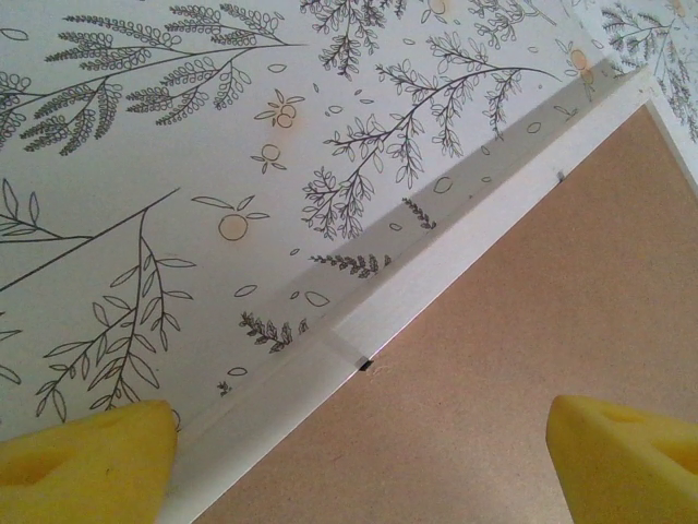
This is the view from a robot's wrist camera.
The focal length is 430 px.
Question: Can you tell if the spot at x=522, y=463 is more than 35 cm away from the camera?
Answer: no

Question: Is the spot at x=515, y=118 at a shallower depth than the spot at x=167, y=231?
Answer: no

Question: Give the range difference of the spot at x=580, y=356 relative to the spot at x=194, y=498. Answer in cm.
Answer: ~7.7 cm

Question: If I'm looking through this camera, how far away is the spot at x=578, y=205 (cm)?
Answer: ~19.8 cm

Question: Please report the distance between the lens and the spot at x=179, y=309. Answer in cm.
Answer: ~11.4 cm

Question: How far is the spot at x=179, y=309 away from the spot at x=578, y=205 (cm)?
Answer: ~17.8 cm

